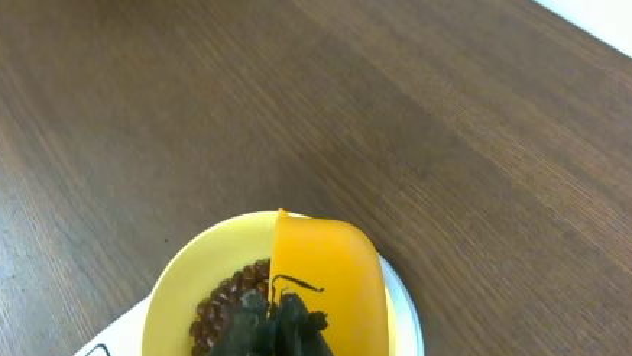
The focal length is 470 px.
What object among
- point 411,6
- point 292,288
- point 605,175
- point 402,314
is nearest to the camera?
point 292,288

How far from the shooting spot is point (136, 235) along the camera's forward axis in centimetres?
33.5

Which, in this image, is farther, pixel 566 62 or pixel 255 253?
pixel 566 62

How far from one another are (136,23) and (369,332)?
1.352ft

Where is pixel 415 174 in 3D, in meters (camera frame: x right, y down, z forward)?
(0.070, -0.003, 0.342)

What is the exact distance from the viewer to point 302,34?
0.41m

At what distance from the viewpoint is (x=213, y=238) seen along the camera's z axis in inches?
9.60

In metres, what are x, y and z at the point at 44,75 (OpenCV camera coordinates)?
(-0.255, -0.095, 0.413)

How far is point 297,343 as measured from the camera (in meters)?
0.07

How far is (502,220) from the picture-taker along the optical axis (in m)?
0.32

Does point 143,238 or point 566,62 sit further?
point 566,62

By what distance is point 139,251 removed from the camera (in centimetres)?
32.9

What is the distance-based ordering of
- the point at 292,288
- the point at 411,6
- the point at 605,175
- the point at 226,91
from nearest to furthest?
the point at 292,288
the point at 605,175
the point at 226,91
the point at 411,6

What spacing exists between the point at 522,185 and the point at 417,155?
7.2 centimetres

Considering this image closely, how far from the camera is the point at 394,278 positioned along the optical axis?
0.911 ft

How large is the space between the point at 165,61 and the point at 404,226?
25.3cm

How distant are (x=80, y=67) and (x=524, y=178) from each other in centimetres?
38.5

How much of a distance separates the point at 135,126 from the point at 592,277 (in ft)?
1.12

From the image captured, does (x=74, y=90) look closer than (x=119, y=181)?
No

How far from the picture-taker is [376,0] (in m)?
0.42

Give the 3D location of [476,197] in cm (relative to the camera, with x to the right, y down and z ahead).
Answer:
(10.8, 1.3, 33.1)

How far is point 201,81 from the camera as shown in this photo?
0.40m

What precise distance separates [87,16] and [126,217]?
0.776ft
